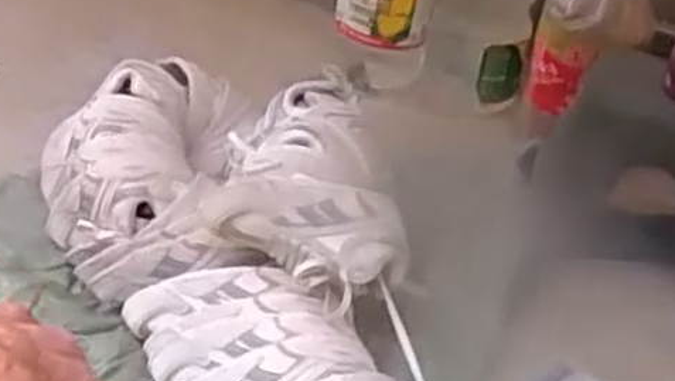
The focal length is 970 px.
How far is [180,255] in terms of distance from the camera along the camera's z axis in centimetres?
105.8

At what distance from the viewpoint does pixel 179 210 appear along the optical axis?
1074 millimetres

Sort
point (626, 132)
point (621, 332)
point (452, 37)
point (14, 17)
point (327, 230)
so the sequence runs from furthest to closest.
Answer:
point (14, 17)
point (452, 37)
point (626, 132)
point (621, 332)
point (327, 230)

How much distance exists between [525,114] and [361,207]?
644mm

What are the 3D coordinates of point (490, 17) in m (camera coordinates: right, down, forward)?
(0.235, -0.267, 1.515)

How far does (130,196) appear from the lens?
1.076m

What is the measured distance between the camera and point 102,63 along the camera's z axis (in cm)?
161.7

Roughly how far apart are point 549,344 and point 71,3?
1157mm

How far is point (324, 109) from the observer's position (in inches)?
43.43

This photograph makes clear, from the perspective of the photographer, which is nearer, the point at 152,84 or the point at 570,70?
the point at 152,84

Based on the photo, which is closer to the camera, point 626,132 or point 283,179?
point 283,179

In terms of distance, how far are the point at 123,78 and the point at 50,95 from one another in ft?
1.259

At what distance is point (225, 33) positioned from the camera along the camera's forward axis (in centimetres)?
186.0

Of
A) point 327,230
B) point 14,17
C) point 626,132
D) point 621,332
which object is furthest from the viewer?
point 14,17

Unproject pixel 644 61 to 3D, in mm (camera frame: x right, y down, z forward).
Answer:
(419, -176, 1346)

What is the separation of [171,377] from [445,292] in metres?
0.295

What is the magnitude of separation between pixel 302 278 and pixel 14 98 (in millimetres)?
734

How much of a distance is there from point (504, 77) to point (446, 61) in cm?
9.9

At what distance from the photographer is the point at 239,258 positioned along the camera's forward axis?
1031 mm

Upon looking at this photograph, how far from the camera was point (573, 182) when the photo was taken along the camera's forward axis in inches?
49.15

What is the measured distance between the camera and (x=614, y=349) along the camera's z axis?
105.3cm

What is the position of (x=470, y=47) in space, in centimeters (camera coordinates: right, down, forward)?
(21.1, -22.8, 156.3)
